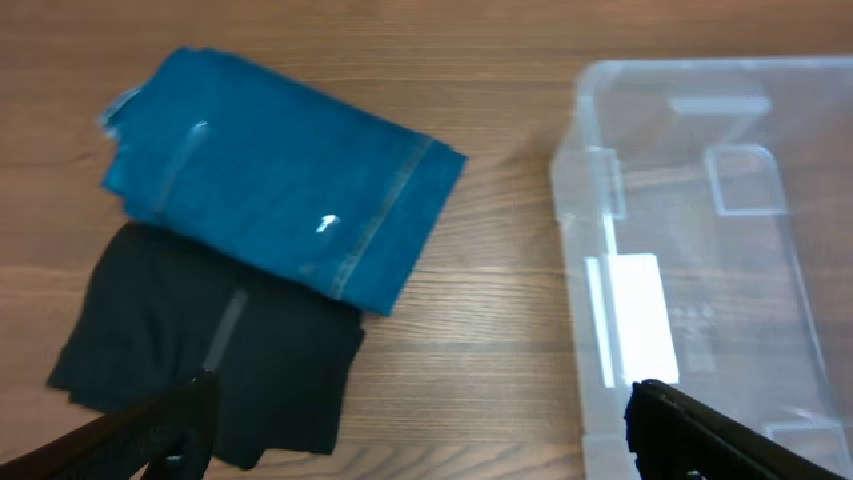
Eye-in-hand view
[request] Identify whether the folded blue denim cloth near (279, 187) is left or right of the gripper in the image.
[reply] left
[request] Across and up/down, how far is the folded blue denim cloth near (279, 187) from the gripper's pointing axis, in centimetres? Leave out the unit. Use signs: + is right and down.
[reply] (-13, 5)
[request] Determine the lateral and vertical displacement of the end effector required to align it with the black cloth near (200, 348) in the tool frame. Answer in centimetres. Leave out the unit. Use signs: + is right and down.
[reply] (-19, 17)
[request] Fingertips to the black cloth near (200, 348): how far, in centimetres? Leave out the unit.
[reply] 34
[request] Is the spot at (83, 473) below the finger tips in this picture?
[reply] yes
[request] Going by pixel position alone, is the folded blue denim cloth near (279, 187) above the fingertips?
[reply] yes
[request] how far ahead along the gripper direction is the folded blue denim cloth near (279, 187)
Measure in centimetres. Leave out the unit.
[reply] 30
